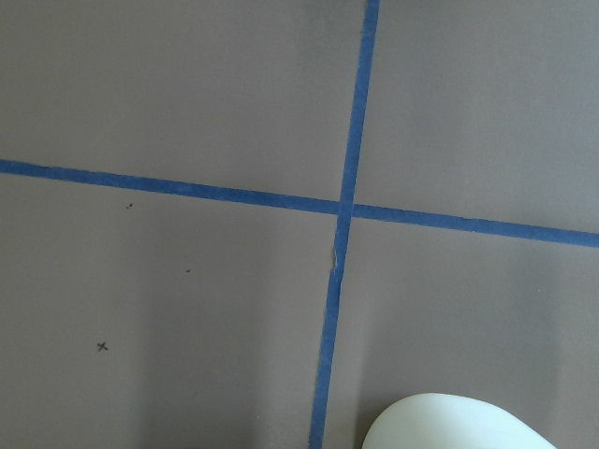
### Guess how far the surface at [506, 390] is from the lens.
The surface at [506, 390] sits about 0.316 m away.

### Depth estimate for the surface at [388, 375], please.
Roughly 0.317 m from the viewpoint.

### At what distance from the camera does the surface at [91, 172] appear?
0.322 m or so.

### Depth estimate for the surface at [304, 321], please.
Its depth is about 0.319 m.

### Checking: how far is the surface at [494, 193] from my camera right now?
The camera is 0.317 m from the surface at [494, 193].

### depth of the surface at [80, 429]
Around 0.321 m.

### Distance of the surface at [501, 388] from the lens?
Approximately 0.316 m.

